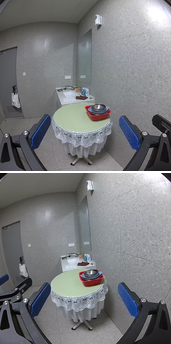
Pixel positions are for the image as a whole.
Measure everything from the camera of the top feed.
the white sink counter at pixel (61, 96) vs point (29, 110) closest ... white sink counter at pixel (61, 96)
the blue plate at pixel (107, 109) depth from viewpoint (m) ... 0.76
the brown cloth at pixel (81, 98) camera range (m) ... 1.53
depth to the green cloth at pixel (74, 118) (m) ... 0.75
